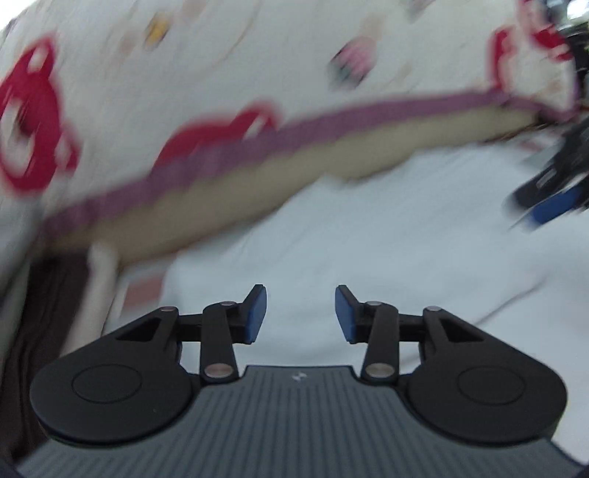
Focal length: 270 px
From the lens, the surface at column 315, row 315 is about 28.4 centimetres away.
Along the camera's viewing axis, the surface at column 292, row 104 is 36.8 centimetres out.
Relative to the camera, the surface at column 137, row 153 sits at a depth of 32.7 centimetres.
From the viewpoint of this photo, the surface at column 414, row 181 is 42.8 centimetres away.
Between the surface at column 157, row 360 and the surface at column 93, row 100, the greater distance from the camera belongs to the surface at column 93, row 100.
